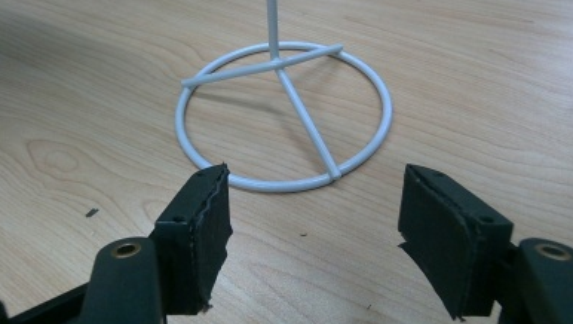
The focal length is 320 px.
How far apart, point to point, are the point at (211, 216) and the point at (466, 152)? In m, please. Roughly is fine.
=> 0.16 m
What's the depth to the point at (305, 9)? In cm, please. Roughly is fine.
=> 29 cm
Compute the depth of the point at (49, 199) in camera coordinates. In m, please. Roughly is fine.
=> 0.17 m
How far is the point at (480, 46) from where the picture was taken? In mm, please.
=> 243 mm
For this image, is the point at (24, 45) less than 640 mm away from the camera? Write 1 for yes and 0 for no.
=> 1
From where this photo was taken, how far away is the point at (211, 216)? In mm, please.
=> 80 mm
